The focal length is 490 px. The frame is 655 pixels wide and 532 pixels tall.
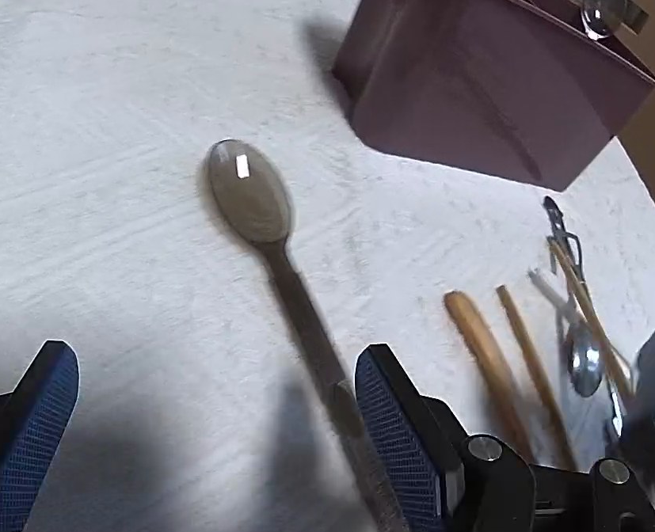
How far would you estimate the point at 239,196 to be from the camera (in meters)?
0.184

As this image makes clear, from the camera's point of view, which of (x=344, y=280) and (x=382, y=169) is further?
(x=382, y=169)

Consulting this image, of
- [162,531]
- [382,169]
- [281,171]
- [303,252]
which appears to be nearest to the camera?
[162,531]

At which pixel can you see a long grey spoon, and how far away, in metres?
(253, 189), 0.187 metres

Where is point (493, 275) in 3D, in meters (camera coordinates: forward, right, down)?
(0.232, 0.082, 0.006)

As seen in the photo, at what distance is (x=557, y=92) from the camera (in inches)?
9.13

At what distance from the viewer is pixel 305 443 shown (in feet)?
0.489

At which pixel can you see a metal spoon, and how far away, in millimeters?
(585, 367), 223 millimeters

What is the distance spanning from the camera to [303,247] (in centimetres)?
19.3

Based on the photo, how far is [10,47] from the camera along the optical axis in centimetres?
18.6

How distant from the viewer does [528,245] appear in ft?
0.851

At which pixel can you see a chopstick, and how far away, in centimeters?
[531, 362], 20.9 centimeters

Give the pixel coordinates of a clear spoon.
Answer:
(604, 2)

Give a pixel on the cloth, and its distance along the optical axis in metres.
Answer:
(53, 157), 0.166 metres

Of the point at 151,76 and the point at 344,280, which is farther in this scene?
the point at 151,76

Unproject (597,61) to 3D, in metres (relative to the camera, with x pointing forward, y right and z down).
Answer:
(0.216, 0.151, -0.101)

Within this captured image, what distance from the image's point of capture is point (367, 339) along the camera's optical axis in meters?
0.181

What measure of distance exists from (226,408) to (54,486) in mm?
58

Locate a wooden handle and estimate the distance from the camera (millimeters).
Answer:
(482, 356), 196 millimeters

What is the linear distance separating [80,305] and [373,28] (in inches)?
7.50

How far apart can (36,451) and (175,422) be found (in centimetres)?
6.2

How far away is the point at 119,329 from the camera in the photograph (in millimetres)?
144

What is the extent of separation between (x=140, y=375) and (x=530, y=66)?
0.719ft
